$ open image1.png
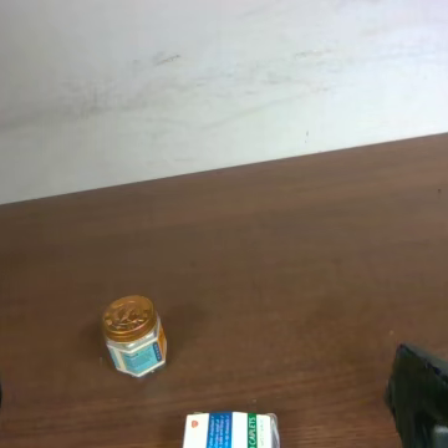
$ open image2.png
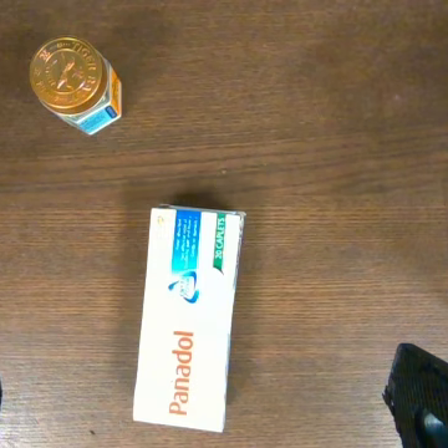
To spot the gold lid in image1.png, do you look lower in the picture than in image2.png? Yes.
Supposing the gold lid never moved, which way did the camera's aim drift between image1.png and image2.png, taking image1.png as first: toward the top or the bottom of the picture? The bottom.
